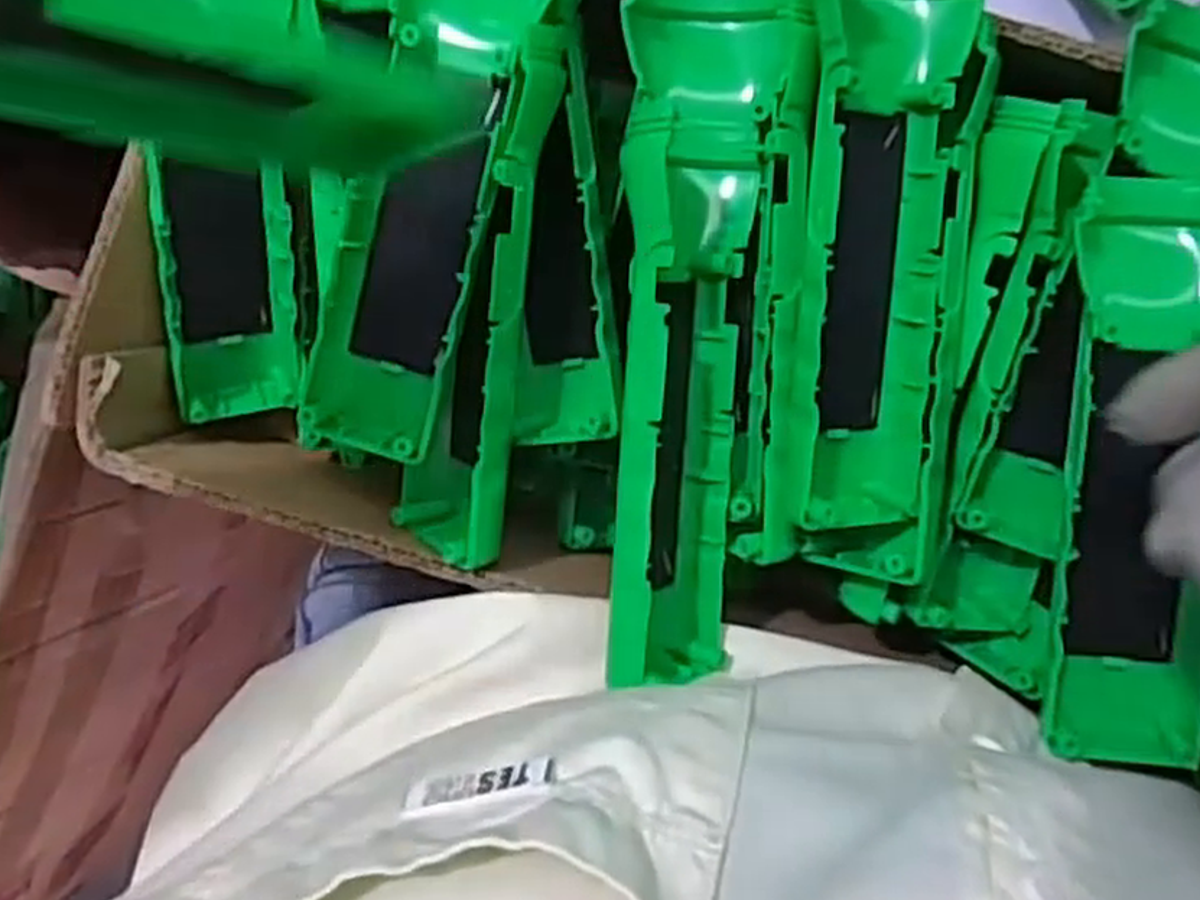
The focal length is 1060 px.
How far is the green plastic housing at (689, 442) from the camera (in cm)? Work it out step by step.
Endpoints: (696, 103), (678, 682)
Actual size ≈ 16.4 cm
Apparent size = √((696 - 678)² + (682 - 103)²) = 579 px
Distance = focal length · actual size / apparent size = 1060 · 16.4 / 579 = 30.0 cm
